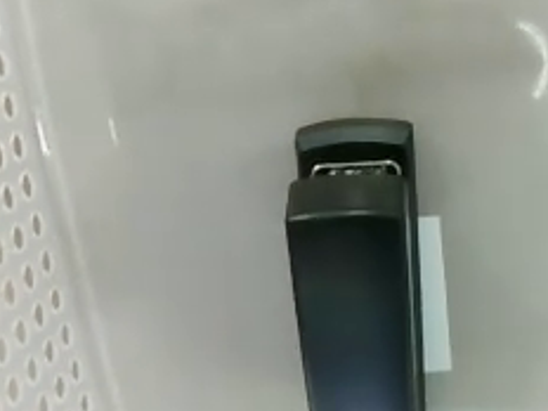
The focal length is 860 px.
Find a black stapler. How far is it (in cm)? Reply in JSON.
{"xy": [360, 350], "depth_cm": 20.5}
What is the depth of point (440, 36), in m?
0.226
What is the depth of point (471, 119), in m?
0.233
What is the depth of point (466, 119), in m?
0.233
